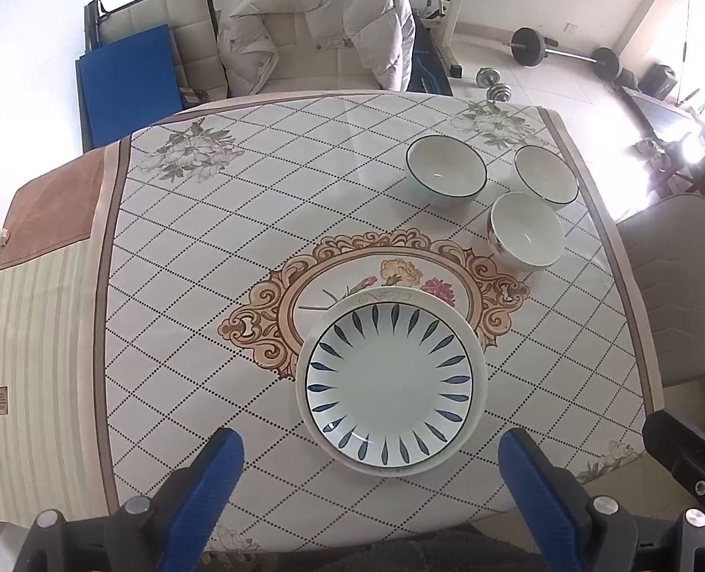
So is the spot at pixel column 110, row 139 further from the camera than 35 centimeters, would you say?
yes
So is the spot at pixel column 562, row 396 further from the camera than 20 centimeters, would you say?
yes
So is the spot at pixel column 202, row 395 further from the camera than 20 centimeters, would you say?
yes
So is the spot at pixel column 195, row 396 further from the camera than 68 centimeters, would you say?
no
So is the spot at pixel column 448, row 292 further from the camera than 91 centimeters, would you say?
no
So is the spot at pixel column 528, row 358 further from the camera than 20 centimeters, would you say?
yes
